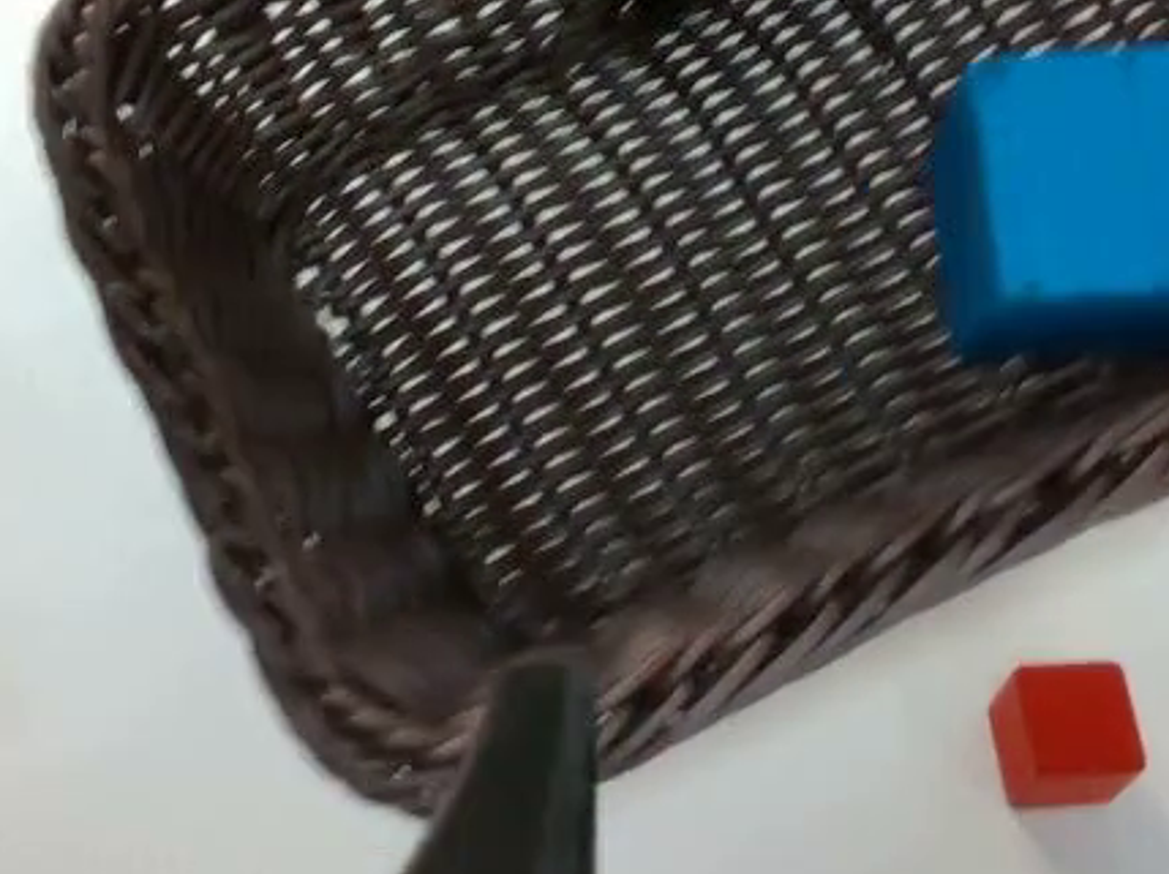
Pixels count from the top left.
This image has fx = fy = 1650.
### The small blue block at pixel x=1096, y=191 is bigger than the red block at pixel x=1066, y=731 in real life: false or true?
true

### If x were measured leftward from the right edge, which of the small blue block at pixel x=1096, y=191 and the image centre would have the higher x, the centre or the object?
the centre

